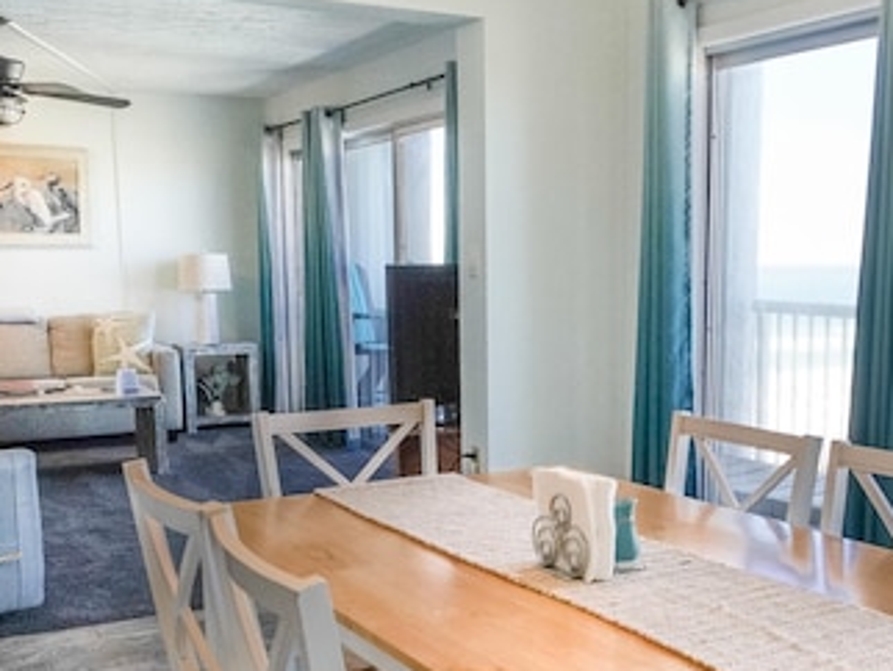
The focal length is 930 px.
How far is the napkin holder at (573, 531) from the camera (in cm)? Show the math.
Edge pixels: (573, 469), (573, 577)
Actual span ≈ 17.7 cm
Span in the image = 577 − 469 = 108 px
Depth = focal length × actual span / span in the image = 930 × 17.7 / 108 = 152.4 cm
